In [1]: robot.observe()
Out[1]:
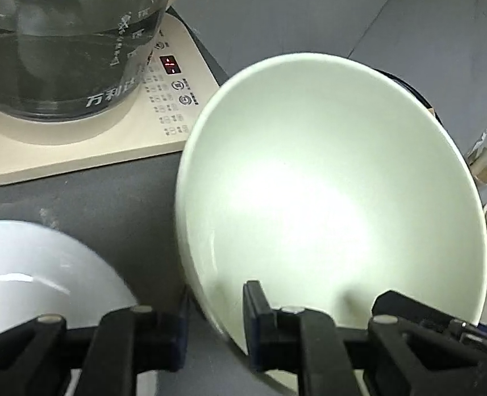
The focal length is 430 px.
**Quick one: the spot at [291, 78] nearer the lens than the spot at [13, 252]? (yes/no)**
Yes

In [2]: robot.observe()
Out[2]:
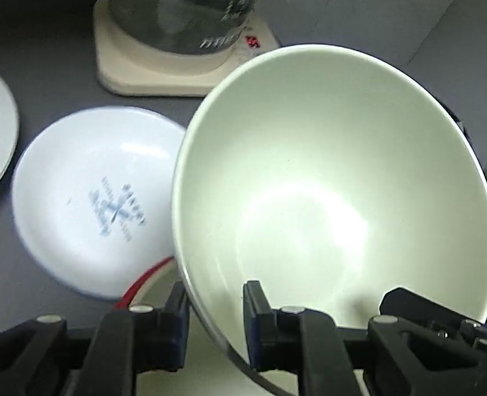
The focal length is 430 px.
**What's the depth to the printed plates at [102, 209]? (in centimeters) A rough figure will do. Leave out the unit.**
33

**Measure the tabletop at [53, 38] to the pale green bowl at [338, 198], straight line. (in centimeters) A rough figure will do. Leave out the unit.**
37

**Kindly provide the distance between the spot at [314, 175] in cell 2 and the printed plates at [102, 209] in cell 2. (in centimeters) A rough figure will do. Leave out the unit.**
19

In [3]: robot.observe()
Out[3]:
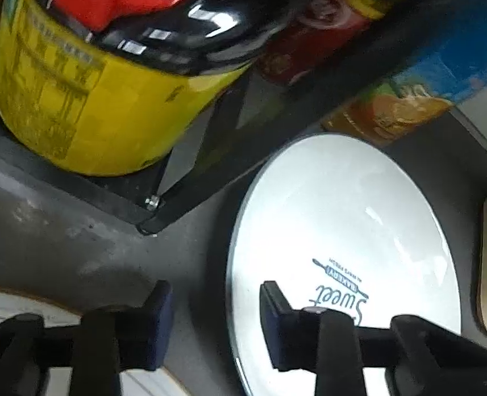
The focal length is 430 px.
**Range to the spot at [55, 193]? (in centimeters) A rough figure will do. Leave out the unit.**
18

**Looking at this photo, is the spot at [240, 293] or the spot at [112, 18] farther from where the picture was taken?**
spot at [240, 293]

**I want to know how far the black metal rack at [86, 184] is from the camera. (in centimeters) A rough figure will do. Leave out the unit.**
17

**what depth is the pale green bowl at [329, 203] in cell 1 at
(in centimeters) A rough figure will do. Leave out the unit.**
22

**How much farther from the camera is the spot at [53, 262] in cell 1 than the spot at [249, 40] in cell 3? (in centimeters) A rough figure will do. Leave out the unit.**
12

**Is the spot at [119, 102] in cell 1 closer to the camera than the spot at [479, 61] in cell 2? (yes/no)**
Yes

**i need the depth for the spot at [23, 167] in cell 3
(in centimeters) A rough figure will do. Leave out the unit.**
17

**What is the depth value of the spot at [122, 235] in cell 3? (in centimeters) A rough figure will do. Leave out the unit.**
20

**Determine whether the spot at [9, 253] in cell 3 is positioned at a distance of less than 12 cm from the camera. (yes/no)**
No

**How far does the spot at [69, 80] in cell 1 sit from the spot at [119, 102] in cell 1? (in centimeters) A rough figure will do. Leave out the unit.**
5

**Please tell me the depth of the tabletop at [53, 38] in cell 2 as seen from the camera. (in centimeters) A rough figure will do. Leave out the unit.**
42

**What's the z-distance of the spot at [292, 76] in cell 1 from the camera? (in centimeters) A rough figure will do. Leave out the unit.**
18

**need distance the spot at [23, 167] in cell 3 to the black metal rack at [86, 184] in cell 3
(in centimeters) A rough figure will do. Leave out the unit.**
3

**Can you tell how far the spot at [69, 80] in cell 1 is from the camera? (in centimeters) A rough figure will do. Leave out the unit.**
23

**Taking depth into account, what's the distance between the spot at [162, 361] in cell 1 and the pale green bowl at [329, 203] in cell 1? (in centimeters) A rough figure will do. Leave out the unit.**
14

